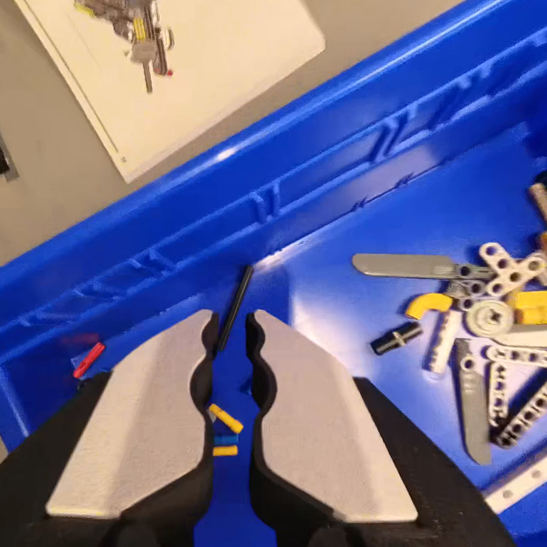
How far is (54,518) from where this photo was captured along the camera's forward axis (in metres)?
0.052

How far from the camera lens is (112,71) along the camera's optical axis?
0.708ft

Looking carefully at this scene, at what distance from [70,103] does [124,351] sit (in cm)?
14.3

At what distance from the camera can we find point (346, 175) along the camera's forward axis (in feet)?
0.498

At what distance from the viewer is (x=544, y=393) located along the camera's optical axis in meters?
0.180

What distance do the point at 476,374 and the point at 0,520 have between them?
0.644 feet

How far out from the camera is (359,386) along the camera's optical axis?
9.2 cm

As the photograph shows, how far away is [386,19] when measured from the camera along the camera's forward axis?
0.716ft

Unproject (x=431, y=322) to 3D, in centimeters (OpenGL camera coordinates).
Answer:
(7.9, -2.8, -19.4)

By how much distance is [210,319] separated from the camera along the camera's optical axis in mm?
116

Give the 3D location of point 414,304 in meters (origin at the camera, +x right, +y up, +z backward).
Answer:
(0.068, -0.018, -0.188)

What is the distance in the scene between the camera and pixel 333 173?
5.72 inches

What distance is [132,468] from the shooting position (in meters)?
0.062

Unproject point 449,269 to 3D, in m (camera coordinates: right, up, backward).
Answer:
(0.084, -0.001, -0.192)
